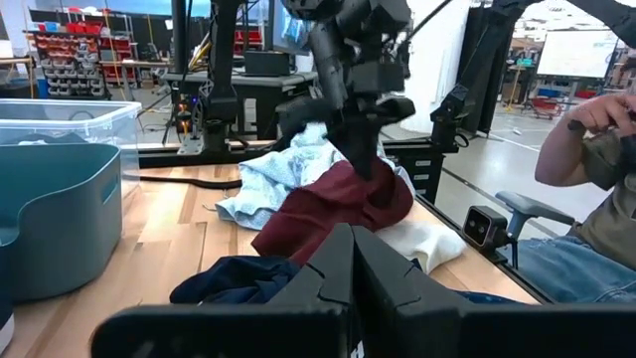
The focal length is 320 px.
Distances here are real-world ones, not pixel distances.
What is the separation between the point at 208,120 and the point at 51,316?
0.482 meters

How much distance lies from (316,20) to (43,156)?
0.418m

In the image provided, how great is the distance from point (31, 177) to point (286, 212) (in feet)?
1.200

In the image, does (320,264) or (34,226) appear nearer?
(320,264)

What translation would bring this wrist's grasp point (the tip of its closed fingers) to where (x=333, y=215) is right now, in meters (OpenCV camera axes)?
(0.006, 0.023, 0.310)

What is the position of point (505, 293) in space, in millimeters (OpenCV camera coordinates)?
(215, 129, 371)

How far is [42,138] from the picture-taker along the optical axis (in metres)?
0.443

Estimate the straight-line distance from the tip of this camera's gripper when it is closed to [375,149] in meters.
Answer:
0.304

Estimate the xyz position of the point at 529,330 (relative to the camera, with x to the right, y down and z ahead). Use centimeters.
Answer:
(2.3, 1.7, 3.6)

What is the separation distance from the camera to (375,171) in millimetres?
411

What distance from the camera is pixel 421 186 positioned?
1.015 metres

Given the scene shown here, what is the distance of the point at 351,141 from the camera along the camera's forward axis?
1.285 feet

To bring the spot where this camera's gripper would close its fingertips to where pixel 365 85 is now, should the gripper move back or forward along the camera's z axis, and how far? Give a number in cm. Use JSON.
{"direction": "forward", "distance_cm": 25.0}

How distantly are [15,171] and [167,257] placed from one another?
0.240 meters

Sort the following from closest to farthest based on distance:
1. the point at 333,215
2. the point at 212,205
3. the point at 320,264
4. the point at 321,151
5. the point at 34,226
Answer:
the point at 320,264 → the point at 34,226 → the point at 333,215 → the point at 212,205 → the point at 321,151

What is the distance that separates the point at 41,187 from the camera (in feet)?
1.499

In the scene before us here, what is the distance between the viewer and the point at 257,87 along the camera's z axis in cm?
184.1

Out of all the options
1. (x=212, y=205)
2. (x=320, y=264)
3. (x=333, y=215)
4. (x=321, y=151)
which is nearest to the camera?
(x=320, y=264)

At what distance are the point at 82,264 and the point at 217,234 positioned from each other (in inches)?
7.08

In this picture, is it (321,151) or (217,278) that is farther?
(321,151)

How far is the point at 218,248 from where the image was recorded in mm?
469

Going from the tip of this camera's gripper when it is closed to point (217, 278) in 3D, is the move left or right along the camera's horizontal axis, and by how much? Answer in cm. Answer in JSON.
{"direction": "left", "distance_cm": 11.7}

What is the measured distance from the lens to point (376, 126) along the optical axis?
1.276 feet

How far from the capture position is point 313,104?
362mm

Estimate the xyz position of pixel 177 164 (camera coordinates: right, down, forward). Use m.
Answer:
(-0.364, -0.046, 0.816)

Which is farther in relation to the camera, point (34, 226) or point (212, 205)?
point (212, 205)

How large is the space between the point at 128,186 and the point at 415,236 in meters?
0.532
